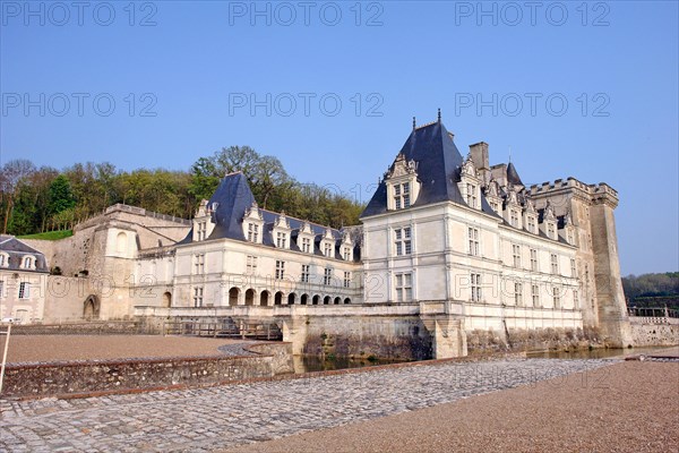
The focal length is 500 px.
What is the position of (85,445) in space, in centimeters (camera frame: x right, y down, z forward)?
(-335, 289, 665)

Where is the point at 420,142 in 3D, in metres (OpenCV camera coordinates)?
(5.18, -5.40, 32.31)

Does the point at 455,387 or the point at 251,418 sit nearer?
the point at 251,418

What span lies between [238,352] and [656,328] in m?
46.6

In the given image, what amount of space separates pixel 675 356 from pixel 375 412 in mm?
19872

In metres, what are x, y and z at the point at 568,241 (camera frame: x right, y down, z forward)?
(19.07, 1.27, 41.97)

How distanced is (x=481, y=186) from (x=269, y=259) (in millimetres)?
16838

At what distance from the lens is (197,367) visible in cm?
1390

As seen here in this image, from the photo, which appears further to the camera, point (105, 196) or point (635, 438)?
point (105, 196)

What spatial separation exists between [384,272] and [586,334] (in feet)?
71.5

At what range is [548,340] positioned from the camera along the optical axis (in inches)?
1383

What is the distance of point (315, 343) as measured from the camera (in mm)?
28406

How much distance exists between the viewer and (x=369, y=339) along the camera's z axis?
1029 inches

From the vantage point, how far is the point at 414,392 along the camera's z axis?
11.9 m

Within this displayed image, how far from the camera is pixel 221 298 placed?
35594mm

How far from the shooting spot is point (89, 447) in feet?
21.5

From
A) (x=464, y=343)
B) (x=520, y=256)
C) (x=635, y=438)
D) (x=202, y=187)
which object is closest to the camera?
(x=635, y=438)

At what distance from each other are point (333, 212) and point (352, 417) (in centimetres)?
6530

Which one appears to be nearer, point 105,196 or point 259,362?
point 259,362

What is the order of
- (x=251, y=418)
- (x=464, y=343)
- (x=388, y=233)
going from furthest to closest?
(x=388, y=233), (x=464, y=343), (x=251, y=418)

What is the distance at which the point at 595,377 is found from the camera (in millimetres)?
14938

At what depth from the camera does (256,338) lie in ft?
97.4

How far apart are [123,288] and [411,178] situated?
99.5 ft
